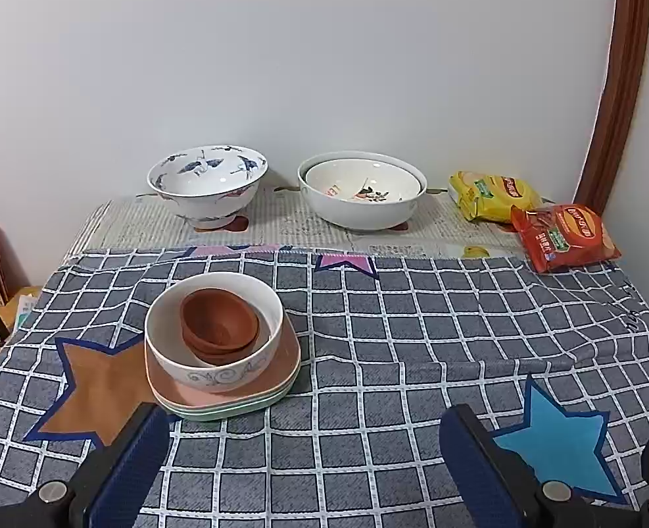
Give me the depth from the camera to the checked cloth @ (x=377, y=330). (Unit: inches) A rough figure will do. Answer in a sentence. Measured from the camera, the checked cloth @ (x=377, y=330) is 17 inches away.
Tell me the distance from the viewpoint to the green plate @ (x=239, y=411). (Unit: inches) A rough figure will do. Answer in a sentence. Seen from the camera, the green plate @ (x=239, y=411) lies at a depth of 13 inches.
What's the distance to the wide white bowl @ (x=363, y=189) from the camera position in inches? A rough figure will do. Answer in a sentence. The wide white bowl @ (x=363, y=189) lies at roughly 27 inches from the camera.
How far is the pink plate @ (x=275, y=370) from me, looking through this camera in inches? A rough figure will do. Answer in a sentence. The pink plate @ (x=275, y=370) lies at roughly 13 inches from the camera.
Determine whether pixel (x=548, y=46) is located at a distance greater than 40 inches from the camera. Nope
